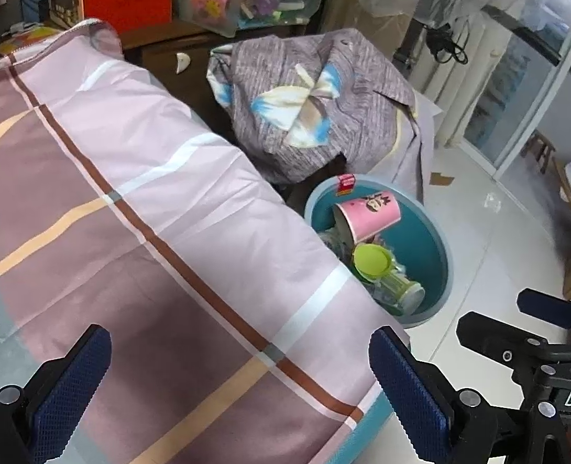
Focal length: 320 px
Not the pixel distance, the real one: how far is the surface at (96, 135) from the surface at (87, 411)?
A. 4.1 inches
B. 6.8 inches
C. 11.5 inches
C
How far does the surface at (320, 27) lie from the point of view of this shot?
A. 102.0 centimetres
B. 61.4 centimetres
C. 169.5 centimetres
A
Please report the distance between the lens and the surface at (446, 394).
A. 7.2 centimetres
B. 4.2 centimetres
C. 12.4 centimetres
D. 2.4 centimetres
A
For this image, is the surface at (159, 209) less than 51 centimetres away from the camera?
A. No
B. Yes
B
